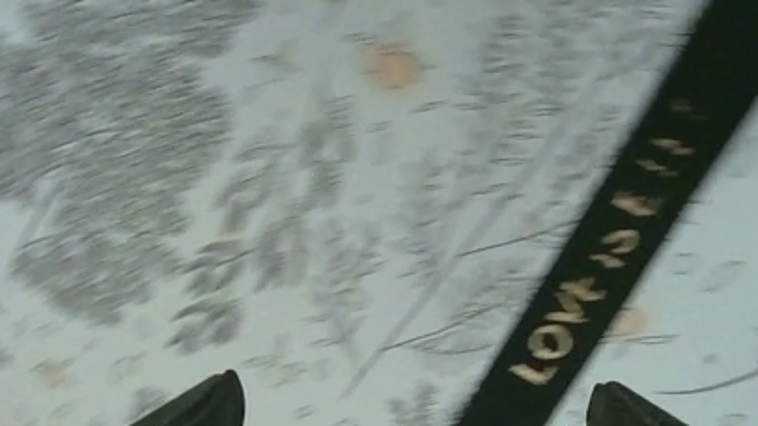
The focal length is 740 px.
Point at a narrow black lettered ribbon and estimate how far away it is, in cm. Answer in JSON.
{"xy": [751, 19], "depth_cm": 18.0}
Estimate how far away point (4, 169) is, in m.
0.253
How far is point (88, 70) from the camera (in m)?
0.233
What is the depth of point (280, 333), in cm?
24.3
